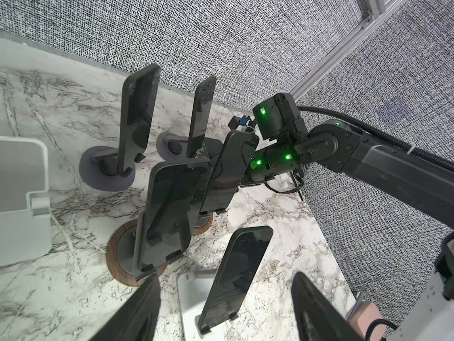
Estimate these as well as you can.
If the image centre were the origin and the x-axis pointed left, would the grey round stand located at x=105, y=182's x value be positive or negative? positive
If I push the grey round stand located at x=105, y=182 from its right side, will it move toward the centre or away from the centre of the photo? away from the centre
